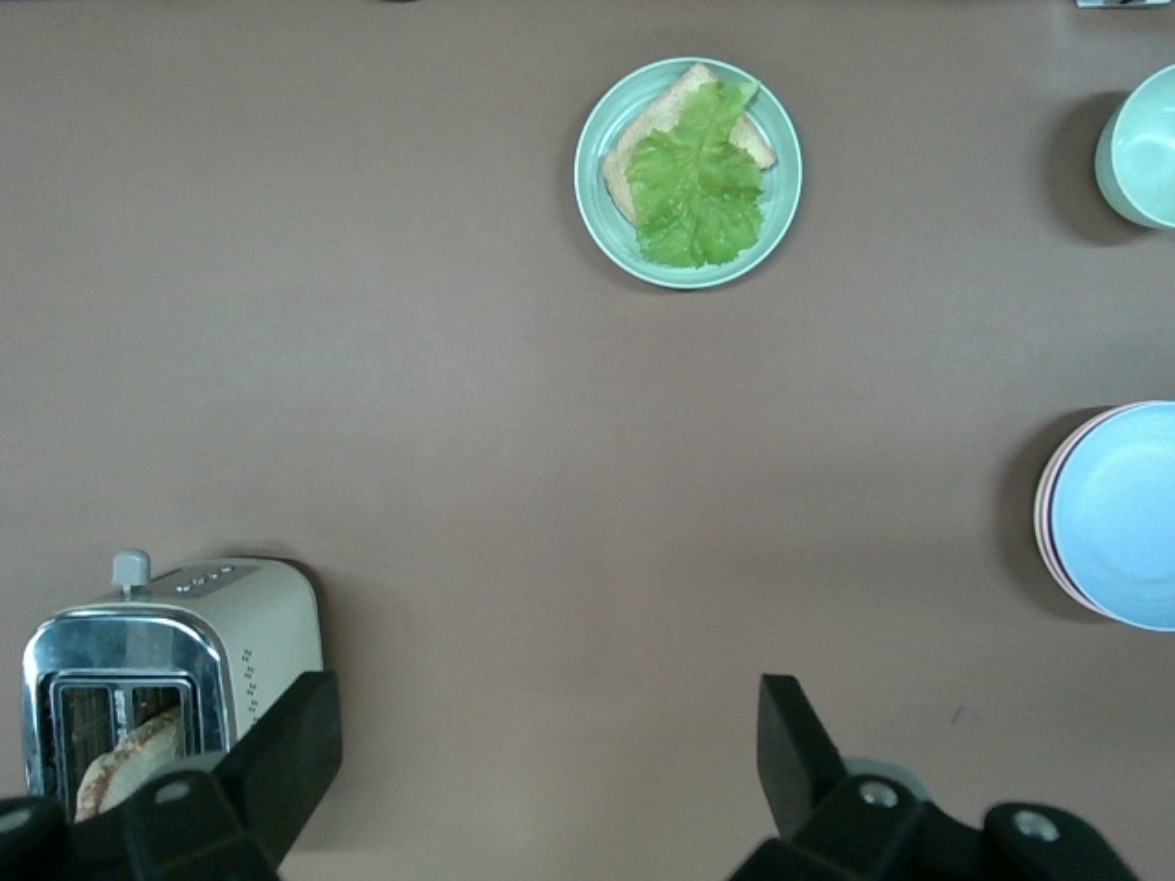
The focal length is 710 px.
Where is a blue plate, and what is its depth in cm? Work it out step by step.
Position in the image: (1111, 514)
Opposite edges: (1112, 417), (1112, 615)
Apparent span = 615 - 417 = 198 px
Real span ≈ 17.4 cm
Distance from the camera = focal length * real span / apparent span = 710 * 17.4 / 198 = 62.4 cm
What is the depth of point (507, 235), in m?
0.65
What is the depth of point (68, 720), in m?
0.51
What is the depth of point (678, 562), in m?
0.66
